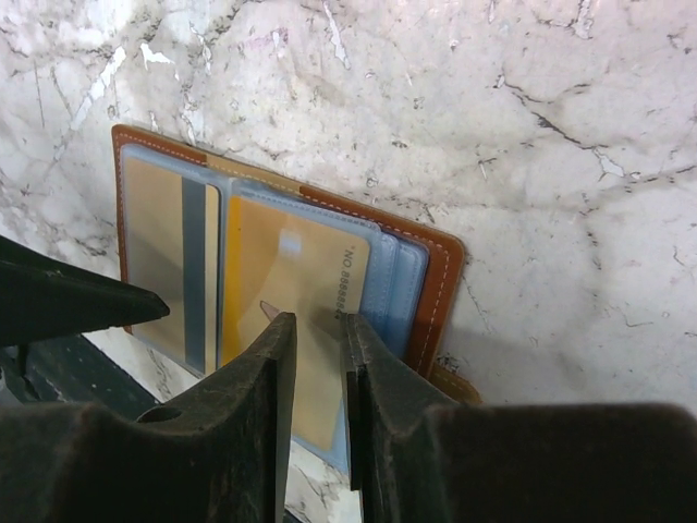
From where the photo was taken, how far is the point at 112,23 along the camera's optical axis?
0.190 meters

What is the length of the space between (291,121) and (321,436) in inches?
4.41

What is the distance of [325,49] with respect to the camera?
0.457 ft

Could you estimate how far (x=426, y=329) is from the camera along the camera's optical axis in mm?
140

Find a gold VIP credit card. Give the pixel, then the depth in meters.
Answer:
(280, 262), 0.158 meters

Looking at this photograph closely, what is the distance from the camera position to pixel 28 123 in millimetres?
253

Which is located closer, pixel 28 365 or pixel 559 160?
pixel 559 160

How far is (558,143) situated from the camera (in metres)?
0.111

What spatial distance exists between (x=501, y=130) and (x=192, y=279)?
0.426ft

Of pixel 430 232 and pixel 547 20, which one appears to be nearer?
pixel 547 20

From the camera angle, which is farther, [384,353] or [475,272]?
[475,272]

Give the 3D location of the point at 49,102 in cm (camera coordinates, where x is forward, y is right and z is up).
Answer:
(23.5, -15.2, 8.0)

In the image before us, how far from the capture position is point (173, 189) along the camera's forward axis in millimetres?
180

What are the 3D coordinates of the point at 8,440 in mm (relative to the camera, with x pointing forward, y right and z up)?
(32, -23, -12)

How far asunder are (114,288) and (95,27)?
4.59 inches

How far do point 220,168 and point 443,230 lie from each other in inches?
3.31

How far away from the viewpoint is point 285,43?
146 millimetres

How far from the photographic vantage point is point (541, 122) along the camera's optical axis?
11.2 centimetres
